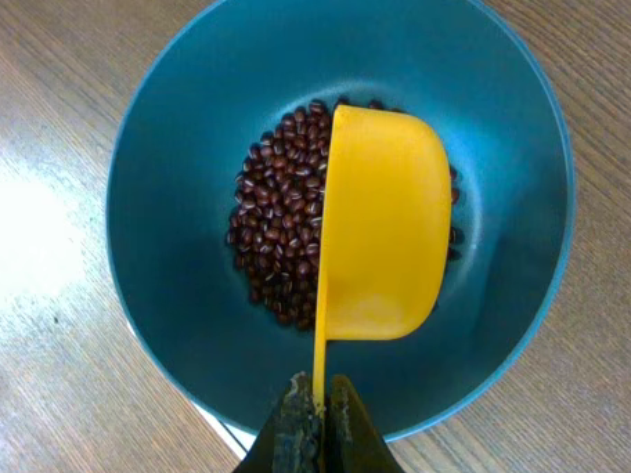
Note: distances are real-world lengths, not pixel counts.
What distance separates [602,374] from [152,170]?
23.0cm

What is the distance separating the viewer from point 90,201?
309 millimetres

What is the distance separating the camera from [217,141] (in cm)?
21.6

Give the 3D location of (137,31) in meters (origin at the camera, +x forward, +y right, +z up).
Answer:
(0.306, -0.121, 0.141)

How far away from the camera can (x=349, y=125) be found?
110 mm

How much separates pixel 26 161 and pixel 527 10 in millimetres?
342

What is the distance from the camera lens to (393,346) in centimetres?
19.5

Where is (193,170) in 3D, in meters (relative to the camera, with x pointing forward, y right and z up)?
(0.210, -0.057, 0.031)

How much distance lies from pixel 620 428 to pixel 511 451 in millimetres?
52

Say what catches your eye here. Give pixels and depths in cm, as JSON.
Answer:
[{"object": "bowl", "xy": [177, 136], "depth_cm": 19.8}, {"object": "yellow scoop", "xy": [382, 221], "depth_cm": 10.7}, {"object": "beans", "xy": [281, 233], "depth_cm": 21.8}]

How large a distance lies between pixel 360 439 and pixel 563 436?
20.2 cm

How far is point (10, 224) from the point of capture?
12.96 inches

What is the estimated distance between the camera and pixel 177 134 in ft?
0.648

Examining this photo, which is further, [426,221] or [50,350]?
[50,350]

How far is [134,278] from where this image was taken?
0.591 ft

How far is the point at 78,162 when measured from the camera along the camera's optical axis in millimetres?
314

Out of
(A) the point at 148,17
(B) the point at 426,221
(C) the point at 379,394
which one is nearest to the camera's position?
(B) the point at 426,221

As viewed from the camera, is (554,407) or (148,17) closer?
(554,407)
